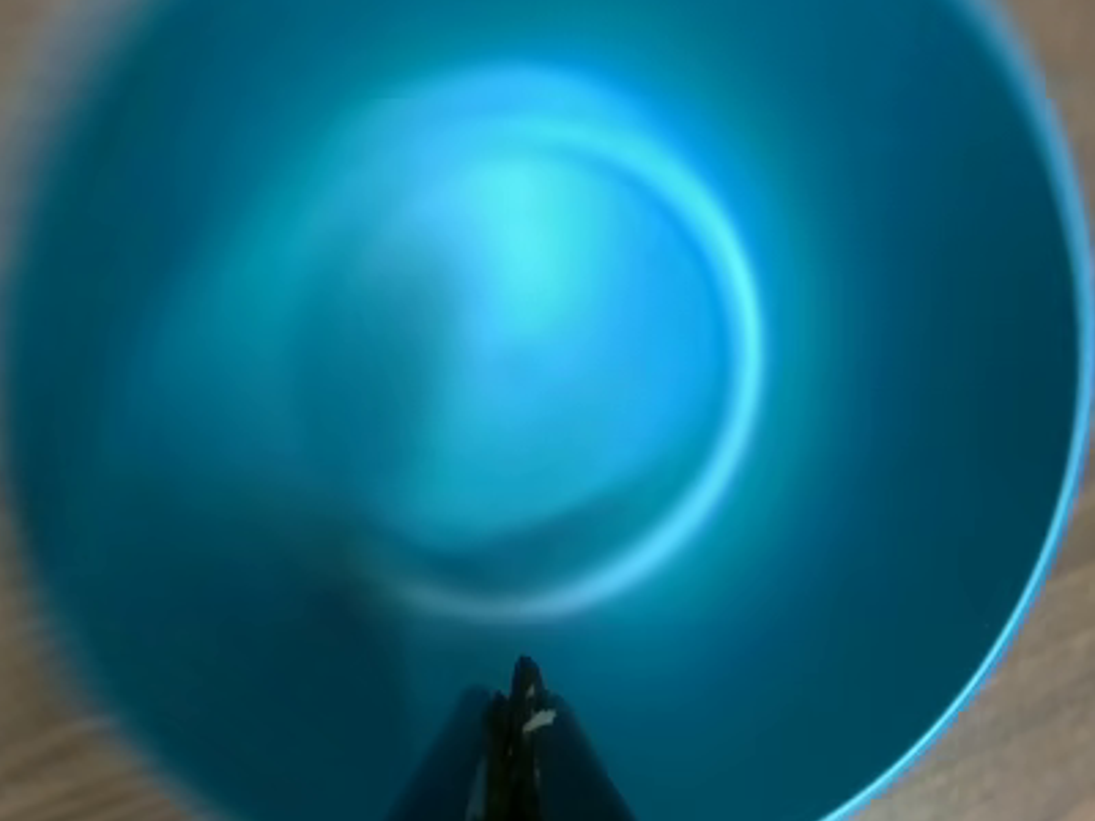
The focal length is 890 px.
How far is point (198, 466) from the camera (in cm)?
16.7
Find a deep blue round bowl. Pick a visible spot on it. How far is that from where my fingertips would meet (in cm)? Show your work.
Where the fingertips would meet: pixel (514, 732), depth ≈ 9.5 cm
Deep blue round bowl: pixel (548, 346), depth ≈ 19.7 cm
Ahead = object depth − fingertip depth = 19.7 − 9.5 = 10.2 cm
Right of the fingertips ≈ 0.7 cm
Down from the fingertips ≈ -5.0 cm
Total distance = √(ahead² + right² + down²) = √(10.2² + 0.7² + (-5.0)²) = 11.4 cm
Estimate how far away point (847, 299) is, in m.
0.176
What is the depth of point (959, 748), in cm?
26.8
